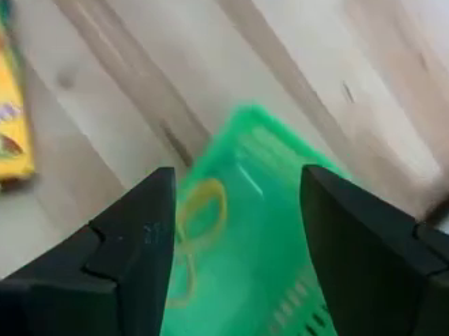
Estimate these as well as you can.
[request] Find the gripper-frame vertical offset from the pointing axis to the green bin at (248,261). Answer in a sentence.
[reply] In the gripper's frame, the green bin at (248,261) sits relative to its pointing line, up or down, at 121 mm down.
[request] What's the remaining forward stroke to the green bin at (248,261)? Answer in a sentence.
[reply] The forward offset of the green bin at (248,261) from the gripper's fingertips along the gripper's axis is 126 mm.
